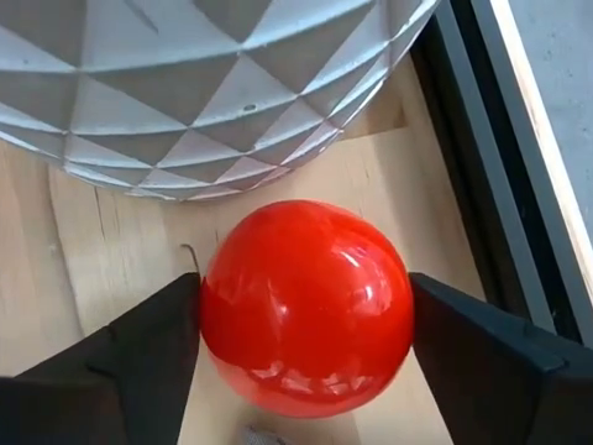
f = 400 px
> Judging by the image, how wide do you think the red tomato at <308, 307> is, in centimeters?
4.9 centimeters
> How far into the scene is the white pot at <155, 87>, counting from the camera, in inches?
1.9 inches
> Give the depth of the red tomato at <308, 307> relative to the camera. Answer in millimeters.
85 millimeters
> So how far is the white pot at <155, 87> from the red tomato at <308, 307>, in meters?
0.054 meters
